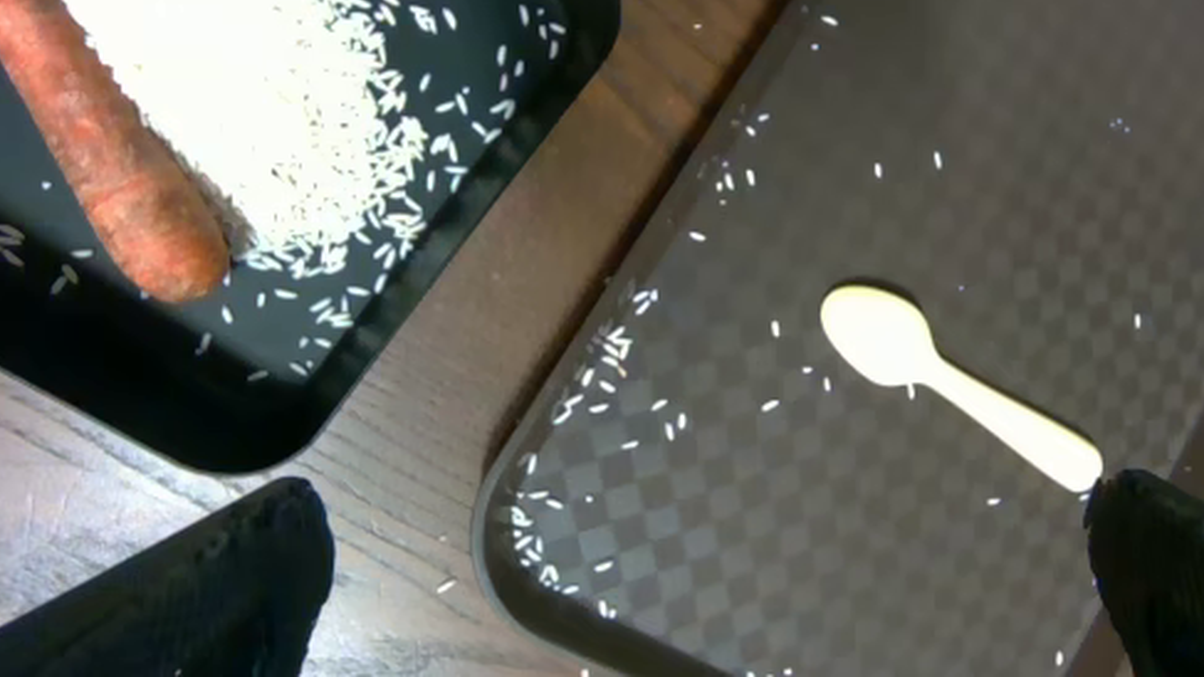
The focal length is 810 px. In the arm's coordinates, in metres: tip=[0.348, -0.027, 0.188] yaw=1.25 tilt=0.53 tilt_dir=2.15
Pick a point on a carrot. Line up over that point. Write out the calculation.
Carrot: at (149, 216)
Where the gripper would land: (505, 302)
Gap right in the picture ≈ -0.099 m
Gap up in the picture ≈ 0.031 m
Picture right, in the arm's axes = (cos(yaw), sin(yaw)) = (cos(1.25), sin(1.25)) = (0.315, 0.949)
Picture up, in the arm's axes = (-sin(yaw), cos(yaw)) = (-0.949, 0.315)
Move = gap right × picture right + gap up × picture up = -0.099 × (0.315, 0.949) + 0.031 × (-0.949, 0.315) = (-0.061, -0.084) m
New position = tip + move = (0.348, -0.027) + (-0.061, -0.084) = (0.287, -0.111) m
Distance to move = √((-0.061)² + (-0.084)²) = 0.104 m
Lined up before moving (within 0.02 m)? 0.104 ≥ 0.02, so no
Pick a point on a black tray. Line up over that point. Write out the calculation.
Black tray: at (1002, 134)
Where the gripper would land: (505, 302)
Gap right in the picture ≈ 0.204 m
Gap up in the picture ≈ 0.065 m
Picture right, in the arm's axes = (cos(yaw), sin(yaw)) = (cos(1.25), sin(1.25)) = (0.315, 0.949)
Picture up, in the arm's axes = (-sin(yaw), cos(yaw)) = (-0.949, 0.315)
Move = gap right × picture right + gap up × picture up = 0.204 × (0.315, 0.949) + 0.065 × (-0.949, 0.315) = (0.003, 0.214) m
New position = tip + move = (0.348, -0.027) + (0.003, 0.214) = (0.351, 0.187) m
Distance to move = √(0.003² + 0.214²) = 0.214 m
Lined up before moving (within 0.02 m)? 0.214 ≥ 0.02, so no
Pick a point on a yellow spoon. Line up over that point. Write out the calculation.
Yellow spoon: at (876, 327)
Where the gripper would land: (505, 302)
Gap right in the picture ≈ 0.144 m
Gap up in the picture ≈ -0.013 m
Picture right, in the arm's axes = (cos(yaw), sin(yaw)) = (cos(1.25), sin(1.25)) = (0.315, 0.949)
Picture up, in the arm's axes = (-sin(yaw), cos(yaw)) = (-0.949, 0.315)
Move = gap right × picture right + gap up × picture up = 0.144 × (0.315, 0.949) + (-0.013) × (-0.949, 0.315) = (0.058, 0.133) m
New position = tip + move = (0.348, -0.027) + (0.058, 0.133) = (0.406, 0.106) m
Distance to move = √(0.058² + 0.133²) = 0.145 m
Lined up before moving (within 0.02 m)? 0.145 ≥ 0.02, so no
